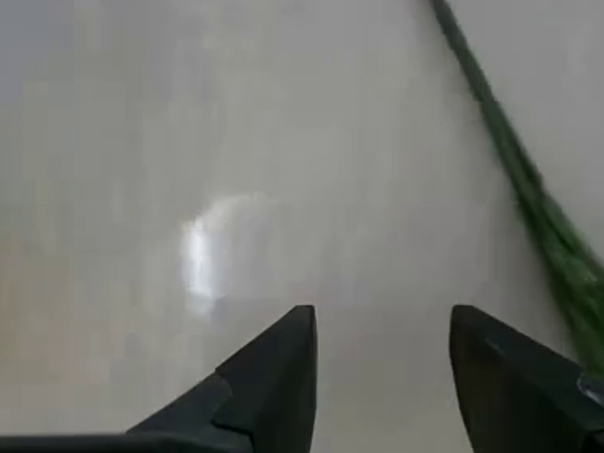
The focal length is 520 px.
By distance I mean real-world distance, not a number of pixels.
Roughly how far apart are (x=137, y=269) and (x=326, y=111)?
3.43 inches

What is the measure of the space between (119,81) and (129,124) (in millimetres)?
16

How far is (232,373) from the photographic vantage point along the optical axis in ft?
0.246

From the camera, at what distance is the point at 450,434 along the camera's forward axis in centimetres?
17.7

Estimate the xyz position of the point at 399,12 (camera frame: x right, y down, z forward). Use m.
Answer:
(0.036, -0.079, 0.191)

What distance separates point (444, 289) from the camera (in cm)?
18.2

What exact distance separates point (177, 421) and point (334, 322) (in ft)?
0.407

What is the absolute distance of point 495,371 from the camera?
3.12 inches

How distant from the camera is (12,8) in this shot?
19.4 centimetres

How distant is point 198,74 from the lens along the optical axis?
191 mm

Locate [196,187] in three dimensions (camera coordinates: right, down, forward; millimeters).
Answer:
(-37, -14, 188)

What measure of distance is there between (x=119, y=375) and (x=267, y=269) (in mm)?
63

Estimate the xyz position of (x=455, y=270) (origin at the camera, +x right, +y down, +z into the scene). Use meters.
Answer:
(0.055, 0.016, 0.182)

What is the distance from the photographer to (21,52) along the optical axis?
0.193 m

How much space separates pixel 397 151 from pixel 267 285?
67 mm

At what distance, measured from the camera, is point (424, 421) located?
178mm

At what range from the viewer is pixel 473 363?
0.089m

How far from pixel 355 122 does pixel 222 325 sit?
0.282 feet
